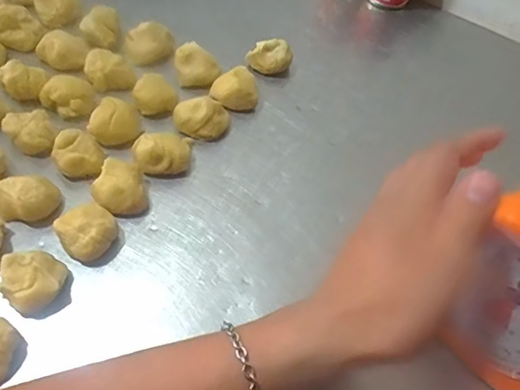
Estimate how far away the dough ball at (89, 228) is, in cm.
35.9
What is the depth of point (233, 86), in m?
0.44
